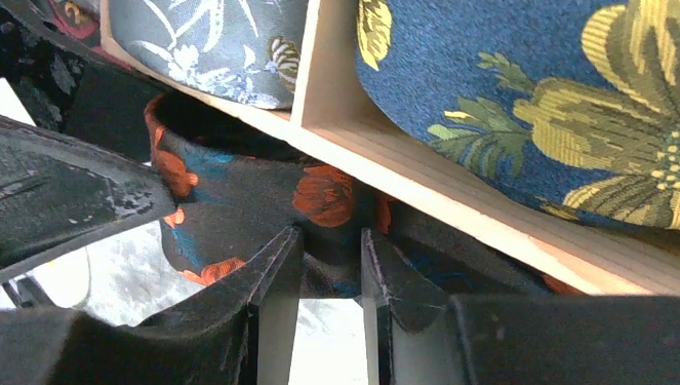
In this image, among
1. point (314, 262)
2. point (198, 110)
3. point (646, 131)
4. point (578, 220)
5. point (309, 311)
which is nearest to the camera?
point (646, 131)

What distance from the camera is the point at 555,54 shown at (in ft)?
0.211

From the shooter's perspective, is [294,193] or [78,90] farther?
[78,90]

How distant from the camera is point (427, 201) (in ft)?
0.336

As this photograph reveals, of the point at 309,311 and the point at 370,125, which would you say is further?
the point at 309,311

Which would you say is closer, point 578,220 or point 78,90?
point 578,220

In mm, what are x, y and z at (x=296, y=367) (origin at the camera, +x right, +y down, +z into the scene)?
(-22, 89, 229)

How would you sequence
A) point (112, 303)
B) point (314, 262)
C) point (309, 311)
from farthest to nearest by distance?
point (112, 303) > point (309, 311) > point (314, 262)

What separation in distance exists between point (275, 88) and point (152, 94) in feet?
0.279

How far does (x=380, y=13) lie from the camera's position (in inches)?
3.65

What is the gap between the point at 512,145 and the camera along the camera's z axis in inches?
3.02

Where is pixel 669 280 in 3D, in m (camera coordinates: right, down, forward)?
(0.062, 0.017, 0.082)

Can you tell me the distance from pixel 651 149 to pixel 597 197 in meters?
0.012

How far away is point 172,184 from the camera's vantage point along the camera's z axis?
0.471ft

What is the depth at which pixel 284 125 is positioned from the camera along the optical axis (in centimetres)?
12.6

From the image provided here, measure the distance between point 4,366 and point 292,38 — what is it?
10.4 cm

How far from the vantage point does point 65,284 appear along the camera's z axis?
401 millimetres

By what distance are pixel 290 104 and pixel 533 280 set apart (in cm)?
8.7

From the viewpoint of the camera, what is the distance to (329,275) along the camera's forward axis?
0.149 m

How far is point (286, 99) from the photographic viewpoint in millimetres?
128

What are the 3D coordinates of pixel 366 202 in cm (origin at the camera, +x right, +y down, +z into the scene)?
(0.9, 0.3, 14.4)

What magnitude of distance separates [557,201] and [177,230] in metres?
0.120

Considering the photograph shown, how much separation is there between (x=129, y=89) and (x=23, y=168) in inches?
2.66
